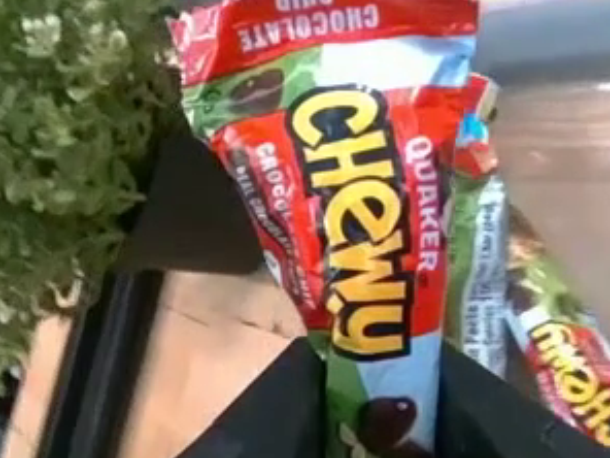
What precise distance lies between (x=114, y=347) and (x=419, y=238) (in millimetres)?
349

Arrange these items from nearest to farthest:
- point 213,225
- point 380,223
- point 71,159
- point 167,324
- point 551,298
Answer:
point 380,223 < point 551,298 < point 71,159 < point 213,225 < point 167,324

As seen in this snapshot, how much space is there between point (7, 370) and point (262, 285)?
126 millimetres

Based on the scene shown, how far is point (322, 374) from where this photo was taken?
3.48 inches

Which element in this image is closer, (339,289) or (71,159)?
(339,289)

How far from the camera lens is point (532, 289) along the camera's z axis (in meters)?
0.17

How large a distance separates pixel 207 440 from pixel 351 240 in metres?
0.03

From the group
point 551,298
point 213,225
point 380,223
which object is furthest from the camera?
point 213,225

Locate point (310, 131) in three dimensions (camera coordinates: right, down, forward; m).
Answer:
(0.001, -0.011, 0.076)

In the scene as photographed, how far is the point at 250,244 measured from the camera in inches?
12.50

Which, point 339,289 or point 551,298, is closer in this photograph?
point 339,289

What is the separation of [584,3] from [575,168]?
0.184 feet

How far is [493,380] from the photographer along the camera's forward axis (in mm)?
85

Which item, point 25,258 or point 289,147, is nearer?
point 289,147

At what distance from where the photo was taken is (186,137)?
272mm

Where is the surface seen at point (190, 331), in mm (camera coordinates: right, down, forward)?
(-63, 56, 364)

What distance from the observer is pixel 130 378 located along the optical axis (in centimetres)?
39.2

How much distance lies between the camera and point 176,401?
357 millimetres

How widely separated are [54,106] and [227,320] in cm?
16.7

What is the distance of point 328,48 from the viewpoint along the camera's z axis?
0.08 meters

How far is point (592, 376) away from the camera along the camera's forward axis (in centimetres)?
15.8

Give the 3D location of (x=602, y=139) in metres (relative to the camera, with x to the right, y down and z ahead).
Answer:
(0.093, -0.028, 0.210)

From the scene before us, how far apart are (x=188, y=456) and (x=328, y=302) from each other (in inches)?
0.89
